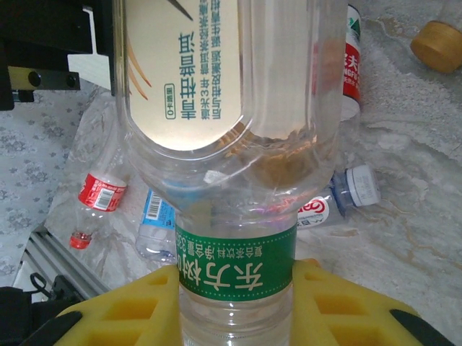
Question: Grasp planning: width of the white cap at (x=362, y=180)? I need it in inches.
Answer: It measures about 0.8 inches.

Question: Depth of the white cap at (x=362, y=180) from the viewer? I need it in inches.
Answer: It's roughly 8.5 inches from the lens.

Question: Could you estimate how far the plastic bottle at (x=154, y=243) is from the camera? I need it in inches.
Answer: The plastic bottle at (x=154, y=243) sits about 12.0 inches away.

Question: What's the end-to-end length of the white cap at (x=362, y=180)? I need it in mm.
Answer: Looks like 31 millimeters.

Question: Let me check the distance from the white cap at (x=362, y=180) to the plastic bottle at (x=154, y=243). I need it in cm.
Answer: About 21.5 centimeters apart.

